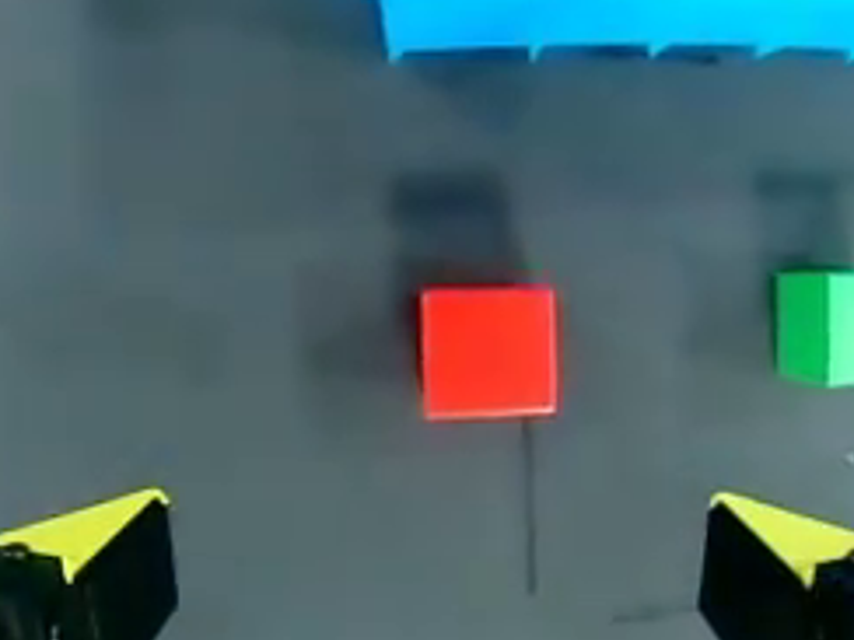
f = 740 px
How wide should I open the fingers to get around the small red cube at (484, 333)? Tell me briefly.
Answer:
About 3.0 cm across.
Depth estimate for the green cube at (841, 316), please. Tell me briefly.
Answer:
16.6 cm from the camera.
